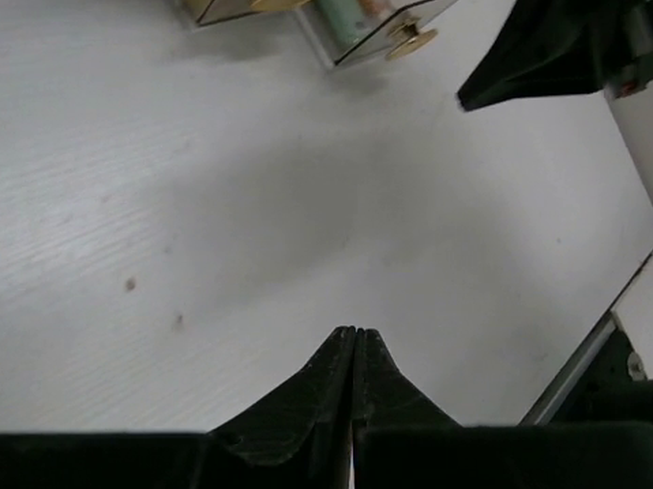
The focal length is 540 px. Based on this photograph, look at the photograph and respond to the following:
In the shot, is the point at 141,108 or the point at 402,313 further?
the point at 402,313

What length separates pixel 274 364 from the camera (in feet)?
0.90

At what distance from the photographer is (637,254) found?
548 mm

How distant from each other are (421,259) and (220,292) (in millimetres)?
146

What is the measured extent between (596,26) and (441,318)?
196 millimetres

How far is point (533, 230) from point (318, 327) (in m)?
0.24

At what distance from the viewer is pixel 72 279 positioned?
0.769 ft

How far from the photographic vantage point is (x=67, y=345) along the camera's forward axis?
0.23 metres

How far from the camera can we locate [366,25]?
0.35m

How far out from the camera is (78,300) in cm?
23.3

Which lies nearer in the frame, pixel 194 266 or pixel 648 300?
pixel 194 266

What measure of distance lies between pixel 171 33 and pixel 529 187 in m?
0.31

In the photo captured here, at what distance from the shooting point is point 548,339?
0.42 metres

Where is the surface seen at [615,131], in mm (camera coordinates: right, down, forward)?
(331, -130, 591)

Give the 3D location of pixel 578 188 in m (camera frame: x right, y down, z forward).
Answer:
(0.247, -0.055, 0.506)

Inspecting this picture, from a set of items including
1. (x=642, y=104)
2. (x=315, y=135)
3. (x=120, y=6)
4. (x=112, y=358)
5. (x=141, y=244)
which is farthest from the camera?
(x=642, y=104)

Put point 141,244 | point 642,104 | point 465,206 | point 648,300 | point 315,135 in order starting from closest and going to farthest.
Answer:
point 141,244 → point 315,135 → point 465,206 → point 648,300 → point 642,104

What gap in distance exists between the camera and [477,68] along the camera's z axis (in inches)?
11.75

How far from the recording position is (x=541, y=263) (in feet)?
1.44

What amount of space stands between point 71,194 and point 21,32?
75mm

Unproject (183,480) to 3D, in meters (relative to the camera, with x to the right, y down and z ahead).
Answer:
(-0.009, 0.014, 0.032)

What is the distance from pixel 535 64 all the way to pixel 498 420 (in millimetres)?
234
